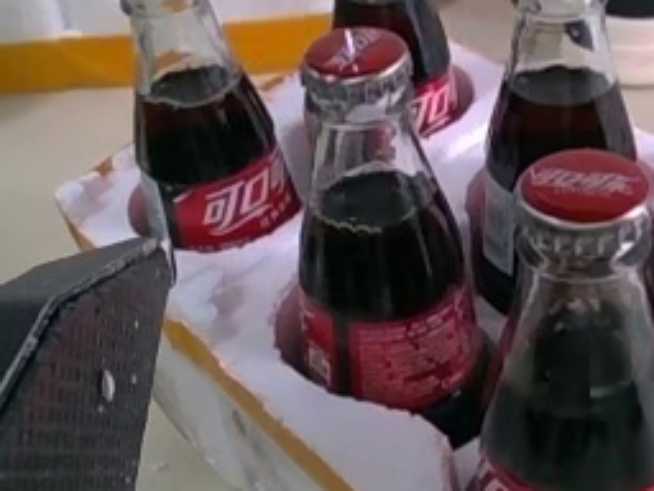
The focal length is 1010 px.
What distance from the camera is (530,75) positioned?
29.9cm

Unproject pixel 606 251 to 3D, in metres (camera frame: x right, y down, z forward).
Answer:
(0.055, 0.001, 0.195)

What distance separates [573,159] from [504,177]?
0.111 metres

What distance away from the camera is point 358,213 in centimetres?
26.6

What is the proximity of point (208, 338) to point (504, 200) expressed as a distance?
10.2 cm

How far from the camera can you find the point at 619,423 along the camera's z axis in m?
0.214

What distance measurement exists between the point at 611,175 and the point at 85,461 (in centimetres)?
14.5

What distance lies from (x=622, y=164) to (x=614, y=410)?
0.053 metres

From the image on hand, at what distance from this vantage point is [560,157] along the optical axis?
0.673 ft

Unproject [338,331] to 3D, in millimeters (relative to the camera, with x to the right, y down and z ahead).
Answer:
(4, 24, 282)

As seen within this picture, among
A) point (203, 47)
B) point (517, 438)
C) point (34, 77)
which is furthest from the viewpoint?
point (34, 77)

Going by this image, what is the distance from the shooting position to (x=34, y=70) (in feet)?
2.001

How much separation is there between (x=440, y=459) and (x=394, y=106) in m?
0.089

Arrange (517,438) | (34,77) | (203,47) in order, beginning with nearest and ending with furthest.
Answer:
1. (517,438)
2. (203,47)
3. (34,77)

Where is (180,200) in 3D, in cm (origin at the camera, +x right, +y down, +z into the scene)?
(-4.8, -1.5, 33.3)

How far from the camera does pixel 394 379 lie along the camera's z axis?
285 millimetres

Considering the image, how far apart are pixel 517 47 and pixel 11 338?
249mm

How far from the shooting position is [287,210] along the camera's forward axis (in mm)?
354

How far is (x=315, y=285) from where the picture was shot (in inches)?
11.11

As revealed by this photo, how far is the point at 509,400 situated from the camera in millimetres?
223

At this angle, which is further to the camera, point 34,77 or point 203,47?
point 34,77

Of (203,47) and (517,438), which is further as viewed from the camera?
(203,47)
